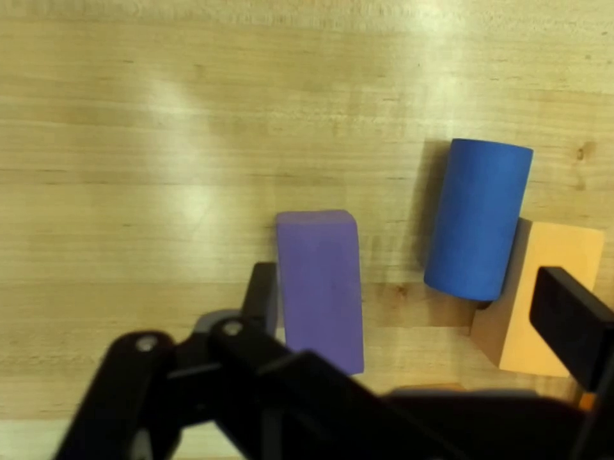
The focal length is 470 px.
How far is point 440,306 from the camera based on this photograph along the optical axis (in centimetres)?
26.3

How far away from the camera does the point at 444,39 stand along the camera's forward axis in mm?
236

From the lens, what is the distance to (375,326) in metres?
0.263

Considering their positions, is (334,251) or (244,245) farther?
(244,245)

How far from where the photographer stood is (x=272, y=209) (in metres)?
0.248

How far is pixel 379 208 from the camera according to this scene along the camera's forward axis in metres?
0.251

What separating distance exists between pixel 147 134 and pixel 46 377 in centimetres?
14.4

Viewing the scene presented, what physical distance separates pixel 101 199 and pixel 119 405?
0.577ft

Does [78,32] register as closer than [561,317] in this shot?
No

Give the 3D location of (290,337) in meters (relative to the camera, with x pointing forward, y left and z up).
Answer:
(0.220, 0.008, -0.050)

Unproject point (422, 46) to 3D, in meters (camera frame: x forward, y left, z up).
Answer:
(0.236, -0.059, 0.093)

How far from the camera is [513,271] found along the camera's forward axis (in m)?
0.226

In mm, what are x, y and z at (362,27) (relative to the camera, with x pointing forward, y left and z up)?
(233, -28, 101)

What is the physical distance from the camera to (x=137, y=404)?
0.088 meters

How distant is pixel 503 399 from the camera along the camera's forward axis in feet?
0.303

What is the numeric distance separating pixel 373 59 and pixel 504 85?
0.231ft

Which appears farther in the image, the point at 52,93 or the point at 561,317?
the point at 52,93

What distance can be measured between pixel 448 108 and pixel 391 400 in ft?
0.618

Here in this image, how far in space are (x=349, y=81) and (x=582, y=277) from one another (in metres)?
0.150

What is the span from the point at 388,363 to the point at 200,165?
152mm

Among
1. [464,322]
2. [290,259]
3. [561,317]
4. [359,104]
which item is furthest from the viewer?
[464,322]

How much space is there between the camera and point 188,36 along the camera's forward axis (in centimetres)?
23.0

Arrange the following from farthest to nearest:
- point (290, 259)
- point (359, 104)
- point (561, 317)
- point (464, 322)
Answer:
point (464, 322)
point (359, 104)
point (290, 259)
point (561, 317)
